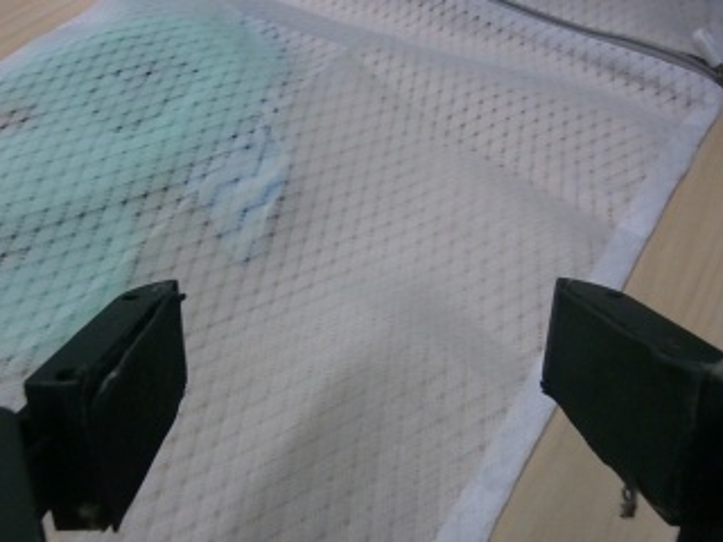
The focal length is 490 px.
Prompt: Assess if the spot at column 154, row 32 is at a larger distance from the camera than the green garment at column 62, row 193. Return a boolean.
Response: True

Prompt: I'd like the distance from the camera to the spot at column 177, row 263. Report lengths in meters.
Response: About 0.173 m

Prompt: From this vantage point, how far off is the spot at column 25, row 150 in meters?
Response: About 0.183 m

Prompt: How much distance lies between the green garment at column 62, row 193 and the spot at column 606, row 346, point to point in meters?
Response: About 0.185 m

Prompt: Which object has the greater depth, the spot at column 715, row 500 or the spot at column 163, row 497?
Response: The spot at column 163, row 497

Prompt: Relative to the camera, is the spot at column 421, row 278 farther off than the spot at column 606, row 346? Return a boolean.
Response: True

